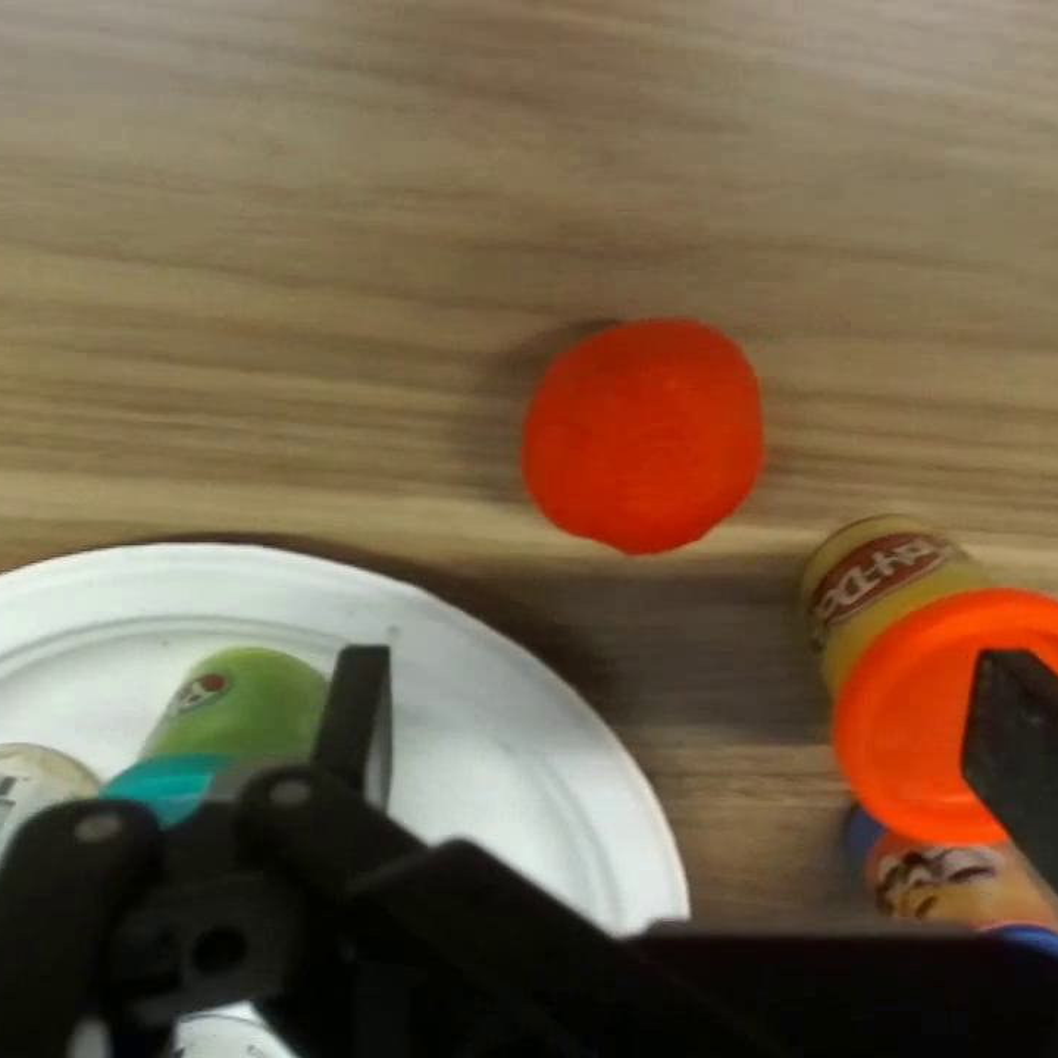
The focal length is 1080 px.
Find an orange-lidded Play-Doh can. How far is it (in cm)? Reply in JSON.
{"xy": [908, 612], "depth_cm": 20.0}
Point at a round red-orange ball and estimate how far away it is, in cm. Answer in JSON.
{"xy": [641, 438], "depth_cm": 18.2}
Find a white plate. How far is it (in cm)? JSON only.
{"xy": [46, 659], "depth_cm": 23.7}
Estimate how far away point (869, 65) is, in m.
0.201
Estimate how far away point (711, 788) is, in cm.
26.5
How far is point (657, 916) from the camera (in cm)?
25.6
